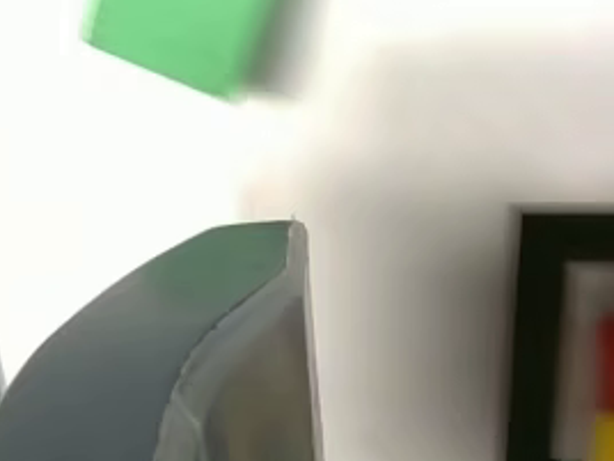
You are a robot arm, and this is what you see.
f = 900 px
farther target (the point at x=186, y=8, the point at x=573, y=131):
the point at x=573, y=131
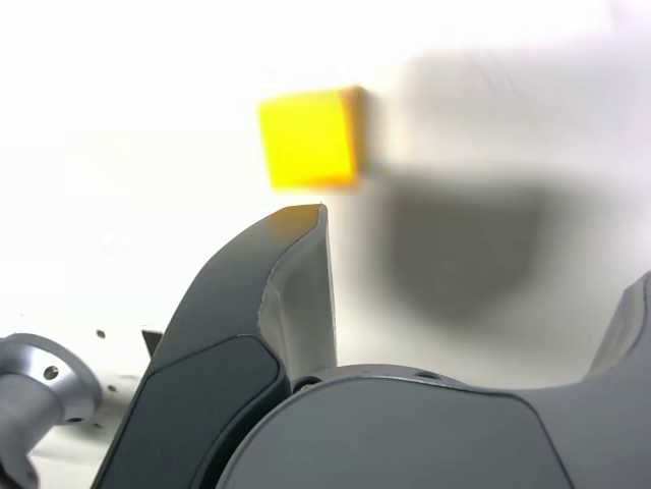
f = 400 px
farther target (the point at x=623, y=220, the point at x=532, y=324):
the point at x=532, y=324
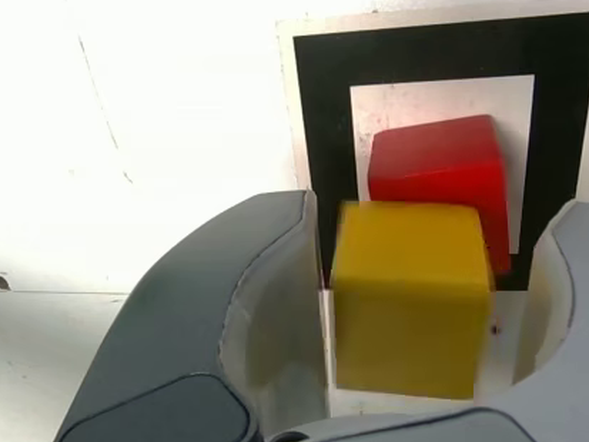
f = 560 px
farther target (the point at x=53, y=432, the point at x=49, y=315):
the point at x=53, y=432
